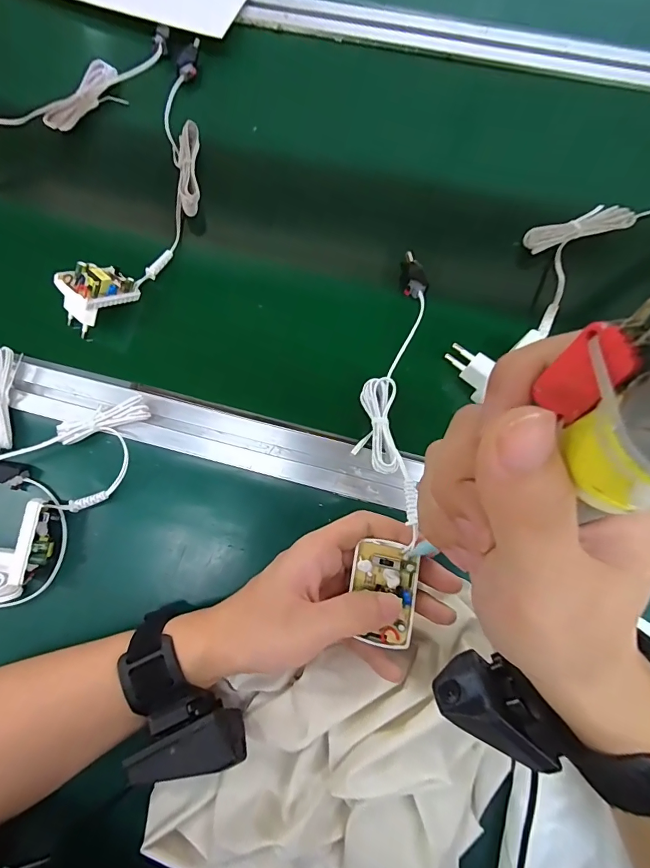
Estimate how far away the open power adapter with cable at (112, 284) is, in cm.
37.3
